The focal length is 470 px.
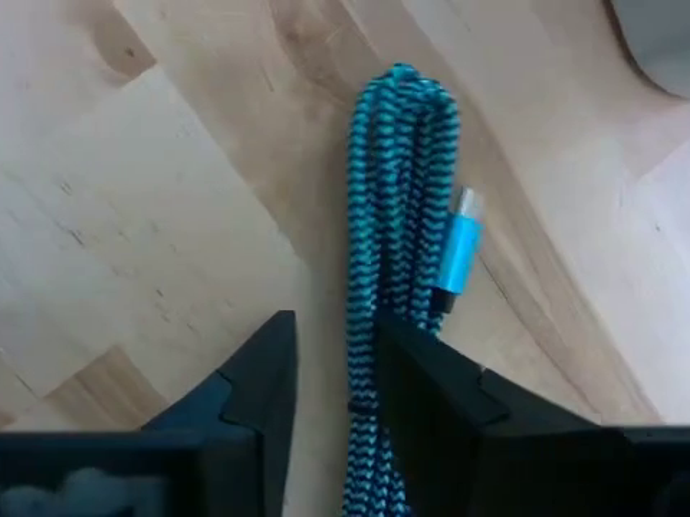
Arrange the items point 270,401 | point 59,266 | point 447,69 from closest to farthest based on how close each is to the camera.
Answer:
point 270,401 → point 59,266 → point 447,69

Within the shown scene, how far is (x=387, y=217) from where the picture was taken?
0.102 metres

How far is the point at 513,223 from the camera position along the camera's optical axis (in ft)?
0.397

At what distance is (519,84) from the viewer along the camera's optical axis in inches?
4.68

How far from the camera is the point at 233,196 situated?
0.322 ft

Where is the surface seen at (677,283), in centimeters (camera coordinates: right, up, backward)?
(9.2, -0.7, -13.9)

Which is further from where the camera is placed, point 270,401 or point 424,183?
point 424,183

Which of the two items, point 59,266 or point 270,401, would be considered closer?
point 270,401

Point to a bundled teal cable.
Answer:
(400,187)

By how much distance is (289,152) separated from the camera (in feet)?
0.333

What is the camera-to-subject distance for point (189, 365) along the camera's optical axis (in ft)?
0.319

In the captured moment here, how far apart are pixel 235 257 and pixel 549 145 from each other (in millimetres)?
84

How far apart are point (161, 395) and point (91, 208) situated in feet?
0.136

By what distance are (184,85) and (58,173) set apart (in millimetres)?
31

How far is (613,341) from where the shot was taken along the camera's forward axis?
0.133 meters

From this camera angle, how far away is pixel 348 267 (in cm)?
10.3

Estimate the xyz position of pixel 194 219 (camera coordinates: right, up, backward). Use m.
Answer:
(-0.032, 0.008, -0.096)
